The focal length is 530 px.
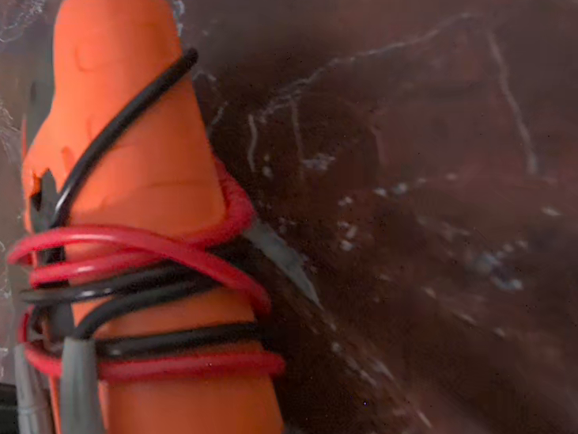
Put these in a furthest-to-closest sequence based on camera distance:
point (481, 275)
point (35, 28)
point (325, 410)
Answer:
point (35, 28)
point (325, 410)
point (481, 275)

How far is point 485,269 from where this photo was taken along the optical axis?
120mm

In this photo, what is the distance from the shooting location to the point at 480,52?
11.8cm

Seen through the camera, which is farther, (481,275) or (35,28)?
(35,28)

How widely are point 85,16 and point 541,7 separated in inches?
3.41

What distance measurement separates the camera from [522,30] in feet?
0.37

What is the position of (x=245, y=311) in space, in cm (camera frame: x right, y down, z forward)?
(-1.0, 1.7, 11.2)

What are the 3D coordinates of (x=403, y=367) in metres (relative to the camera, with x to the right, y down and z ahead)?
(0.021, 0.028, 0.130)

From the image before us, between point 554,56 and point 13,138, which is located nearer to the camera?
point 554,56

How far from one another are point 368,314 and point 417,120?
4.1 cm

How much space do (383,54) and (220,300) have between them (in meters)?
0.06

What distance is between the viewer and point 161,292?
10.2 cm

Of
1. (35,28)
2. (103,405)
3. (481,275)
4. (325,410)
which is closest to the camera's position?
(103,405)

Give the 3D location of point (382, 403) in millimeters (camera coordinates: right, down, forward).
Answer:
(17, 36, 133)

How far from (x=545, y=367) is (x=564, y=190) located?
0.093ft

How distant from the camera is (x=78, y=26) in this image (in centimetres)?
11.1

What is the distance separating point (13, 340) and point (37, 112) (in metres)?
0.18

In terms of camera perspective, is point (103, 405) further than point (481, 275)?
No

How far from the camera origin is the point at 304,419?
0.15 meters

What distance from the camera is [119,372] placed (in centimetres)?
9.6

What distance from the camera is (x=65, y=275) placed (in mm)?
101

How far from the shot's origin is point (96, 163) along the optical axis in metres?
0.10

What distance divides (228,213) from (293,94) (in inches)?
1.71
